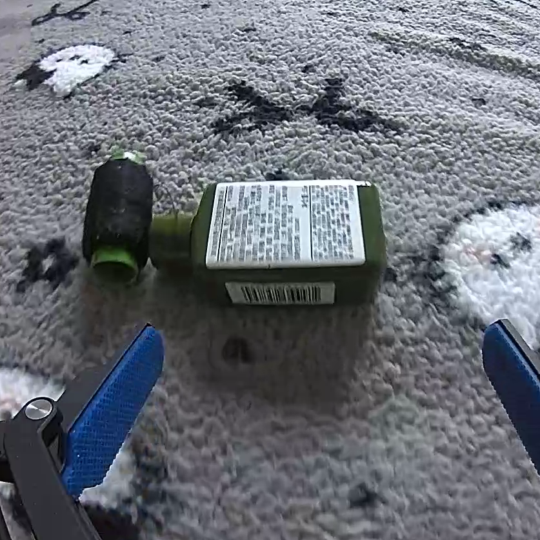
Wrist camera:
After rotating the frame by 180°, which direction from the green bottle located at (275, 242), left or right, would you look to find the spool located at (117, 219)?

right

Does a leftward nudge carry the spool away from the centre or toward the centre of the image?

away from the centre

